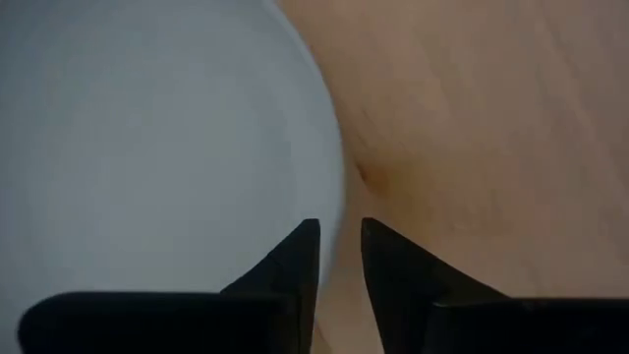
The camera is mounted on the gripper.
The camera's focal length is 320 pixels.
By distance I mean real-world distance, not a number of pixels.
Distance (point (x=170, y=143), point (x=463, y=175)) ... 13.7 centimeters.
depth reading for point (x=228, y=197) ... 15.1 centimeters.
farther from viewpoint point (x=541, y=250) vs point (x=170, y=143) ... Point (x=170, y=143).
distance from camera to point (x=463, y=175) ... 13.7 centimeters.
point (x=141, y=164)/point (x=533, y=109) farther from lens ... Point (x=141, y=164).
